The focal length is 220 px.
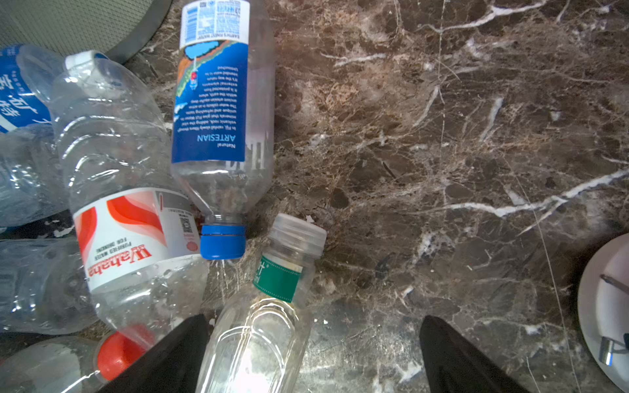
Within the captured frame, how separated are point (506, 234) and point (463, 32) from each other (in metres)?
0.173

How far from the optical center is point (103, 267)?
13.4 centimetres

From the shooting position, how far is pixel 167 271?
0.457 feet

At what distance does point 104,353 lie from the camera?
0.475 feet

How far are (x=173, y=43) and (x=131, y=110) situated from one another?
108 mm

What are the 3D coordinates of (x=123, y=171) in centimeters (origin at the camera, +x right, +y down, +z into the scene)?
(-12.6, -2.0, 14.7)

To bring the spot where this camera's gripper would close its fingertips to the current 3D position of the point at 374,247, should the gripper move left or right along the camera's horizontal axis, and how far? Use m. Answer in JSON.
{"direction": "right", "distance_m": 0.053}

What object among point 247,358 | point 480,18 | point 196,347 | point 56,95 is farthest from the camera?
point 480,18

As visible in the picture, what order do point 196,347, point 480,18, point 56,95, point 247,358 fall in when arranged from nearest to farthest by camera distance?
point 196,347
point 247,358
point 56,95
point 480,18

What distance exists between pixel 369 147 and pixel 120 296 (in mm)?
204

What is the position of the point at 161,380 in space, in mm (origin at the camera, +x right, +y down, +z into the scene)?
(-47, 52, 68)

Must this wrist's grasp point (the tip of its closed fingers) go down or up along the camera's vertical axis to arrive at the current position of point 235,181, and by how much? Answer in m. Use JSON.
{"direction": "up", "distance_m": 0.063}

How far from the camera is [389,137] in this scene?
0.641 feet

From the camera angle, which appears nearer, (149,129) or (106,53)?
(149,129)

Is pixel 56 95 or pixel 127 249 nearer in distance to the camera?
pixel 127 249

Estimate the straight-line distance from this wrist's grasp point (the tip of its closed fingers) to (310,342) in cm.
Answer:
10.0

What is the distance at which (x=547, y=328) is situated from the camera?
0.545ft

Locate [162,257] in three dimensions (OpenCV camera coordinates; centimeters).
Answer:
(-9.5, 3.3, 14.0)

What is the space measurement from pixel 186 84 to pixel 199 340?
14.0cm

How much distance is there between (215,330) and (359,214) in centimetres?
13.1

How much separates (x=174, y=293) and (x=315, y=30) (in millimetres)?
242

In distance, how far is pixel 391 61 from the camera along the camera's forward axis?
205 millimetres

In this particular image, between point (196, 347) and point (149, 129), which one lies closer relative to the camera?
point (196, 347)

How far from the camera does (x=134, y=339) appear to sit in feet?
0.470

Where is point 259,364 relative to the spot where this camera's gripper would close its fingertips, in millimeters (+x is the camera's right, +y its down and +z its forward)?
(-29, 35, 31)

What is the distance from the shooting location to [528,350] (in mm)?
165

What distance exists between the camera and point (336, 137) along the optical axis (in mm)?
199
